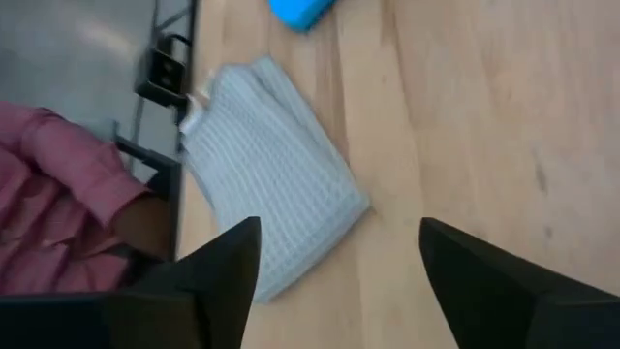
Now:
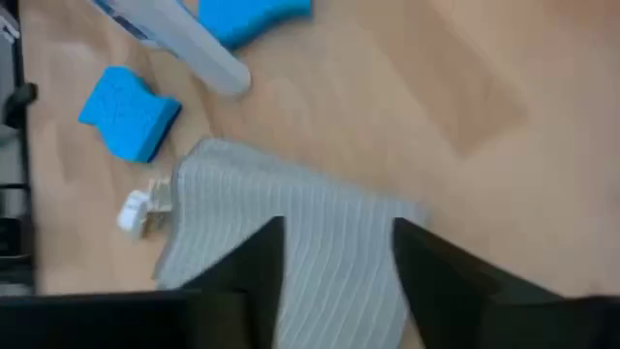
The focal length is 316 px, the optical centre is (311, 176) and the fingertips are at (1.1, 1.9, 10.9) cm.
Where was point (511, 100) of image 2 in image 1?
out of view
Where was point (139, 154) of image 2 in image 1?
[301, 18]
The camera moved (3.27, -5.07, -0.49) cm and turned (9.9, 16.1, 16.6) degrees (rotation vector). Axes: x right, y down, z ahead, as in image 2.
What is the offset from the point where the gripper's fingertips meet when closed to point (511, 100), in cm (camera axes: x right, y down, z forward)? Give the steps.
Same point in image 1: out of view, so can't triangulate
Depth by eye ≈ 19.0 cm
Right of the camera = (x - centre x) * depth / focal length = (511 - 311) * 19.0 / 316 = 12.0 cm
Down from the camera = (y - centre y) * depth / focal length = (100 - 176) * 19.0 / 316 = -4.6 cm
Offset = (right, down, depth) - fingertips = (12.0, -4.6, 19.0) - (1.1, 1.9, 10.9) = (10.9, -6.5, 8.1) cm
Would the fingertips close on that exact spot? no
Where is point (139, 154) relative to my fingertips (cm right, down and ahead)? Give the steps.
Same point in image 1: (301, 18)
Lens distortion: small
With the camera's turn undone = (301, 18) rotated by (-9.9, -16.1, -16.6) degrees = (176, 95)
Parallax in y = 95 - 154 = -59 px
Pixels from centre = 95 - 176 = -81 px
Depth = (focal length * move down - pixels from centre * move ahead) / parallax = (316 * (-5.07) - (-81) * (-0.49)) / (-59) = (-1602.12 - 39.69) / (-59) = -1641.81 / (-59) = 27.8 cm
Right of the camera = (x - centre x) * depth / focal length = (139 - 311) * 27.8 / 316 = -15.1 cm
Down from the camera = (y - centre y) * depth / focal length = (154 - 176) * 27.8 / 316 = -1.9 cm
Offset = (right, down, depth) - fingertips = (-15.1, -1.9, 27.8) - (1.1, 1.9, 10.9) = (-16.2, -3.8, 16.9) cm
Would the fingertips close on that exact spot? no
